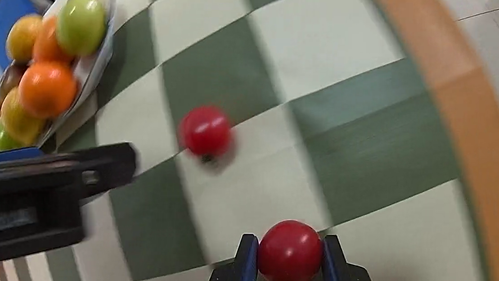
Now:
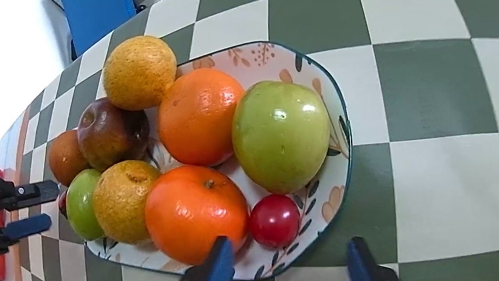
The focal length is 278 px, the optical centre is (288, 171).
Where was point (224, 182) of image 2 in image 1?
[57, 61]
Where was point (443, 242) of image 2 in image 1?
[188, 35]
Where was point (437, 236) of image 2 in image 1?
[183, 34]
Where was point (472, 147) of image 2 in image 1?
out of view
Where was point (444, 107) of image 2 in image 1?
out of view
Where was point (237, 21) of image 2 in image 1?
out of view
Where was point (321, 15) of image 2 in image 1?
out of view
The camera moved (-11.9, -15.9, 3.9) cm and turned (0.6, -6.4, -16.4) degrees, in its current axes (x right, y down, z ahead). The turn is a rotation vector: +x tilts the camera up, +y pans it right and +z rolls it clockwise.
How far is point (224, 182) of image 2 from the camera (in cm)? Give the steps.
Same point in image 1: (57, 61)
Lens distortion: too large to triangulate
Depth by eye ≈ 15.6 cm
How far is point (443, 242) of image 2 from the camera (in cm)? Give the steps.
Same point in image 1: (188, 35)
Lens distortion: too large to triangulate
Depth by eye ≈ 14.9 cm
